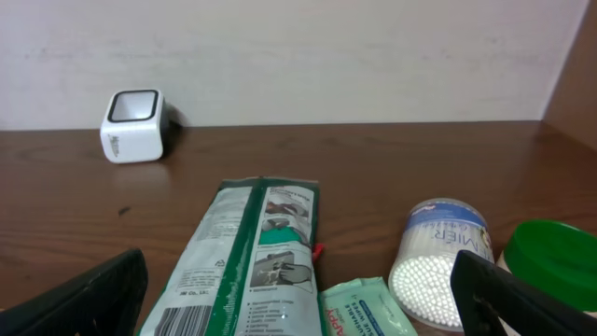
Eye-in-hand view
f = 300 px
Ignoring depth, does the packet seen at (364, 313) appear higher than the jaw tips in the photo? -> no
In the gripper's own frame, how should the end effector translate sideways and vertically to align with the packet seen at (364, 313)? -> right: 5.4 centimetres, down: 13.6 centimetres
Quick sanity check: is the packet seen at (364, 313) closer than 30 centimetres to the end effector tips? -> yes
